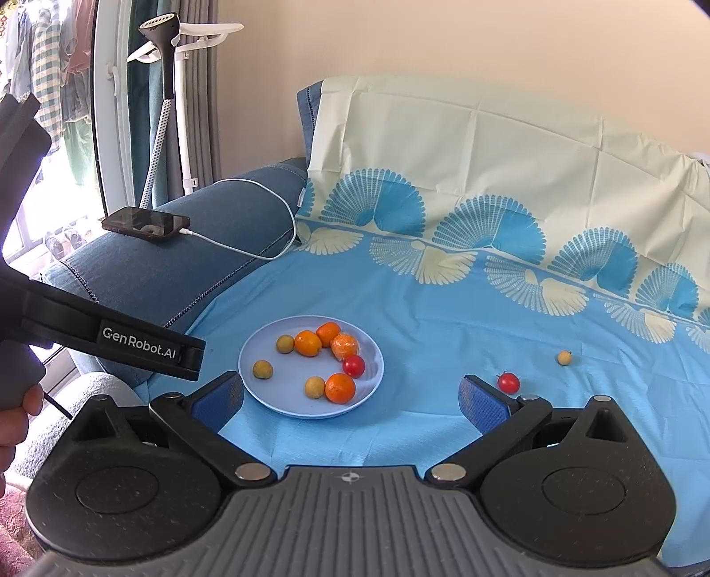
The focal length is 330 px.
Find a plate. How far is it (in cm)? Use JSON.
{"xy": [282, 393], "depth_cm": 41.3}
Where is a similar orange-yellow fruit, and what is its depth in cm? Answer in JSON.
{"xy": [306, 341], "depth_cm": 47.0}
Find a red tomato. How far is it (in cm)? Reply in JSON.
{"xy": [353, 365], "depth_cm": 44.4}
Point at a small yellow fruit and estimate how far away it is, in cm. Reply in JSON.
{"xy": [262, 369], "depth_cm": 42.7}
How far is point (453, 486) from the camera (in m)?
0.054
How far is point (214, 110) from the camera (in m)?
1.000
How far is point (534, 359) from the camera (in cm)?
48.8
